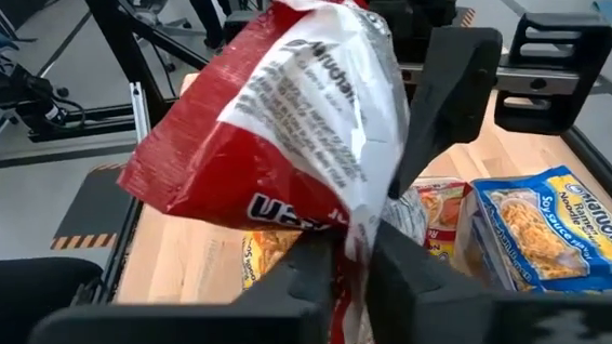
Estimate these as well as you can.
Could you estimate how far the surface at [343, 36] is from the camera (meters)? Estimated at 0.086 meters.
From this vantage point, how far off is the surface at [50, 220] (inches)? Maybe 67.2 inches.
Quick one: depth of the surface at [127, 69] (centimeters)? 64.6 centimeters from the camera.
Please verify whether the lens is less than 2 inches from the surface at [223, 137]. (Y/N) N
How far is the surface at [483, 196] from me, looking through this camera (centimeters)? Estimated at 42.2 centimeters.
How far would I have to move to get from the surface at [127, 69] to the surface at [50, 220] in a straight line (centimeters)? Straight line: 146.1 centimeters.
